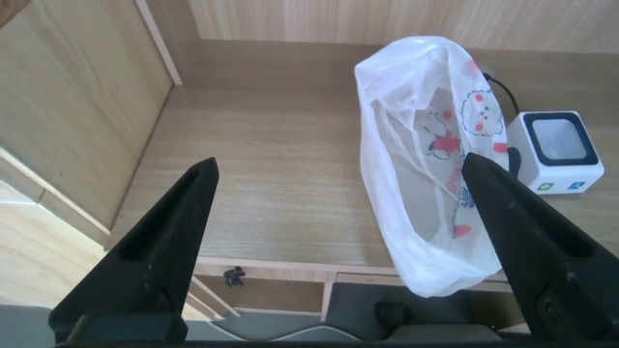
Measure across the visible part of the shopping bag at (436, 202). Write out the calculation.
True size ≈ 34.4 cm
Edges: (426, 37), (442, 296)
Size in the image = sqrt((442 - 426)^2 + (296 - 37)^2) = 259 px
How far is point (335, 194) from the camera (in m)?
0.453
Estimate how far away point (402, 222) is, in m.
0.329
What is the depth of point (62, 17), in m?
0.336
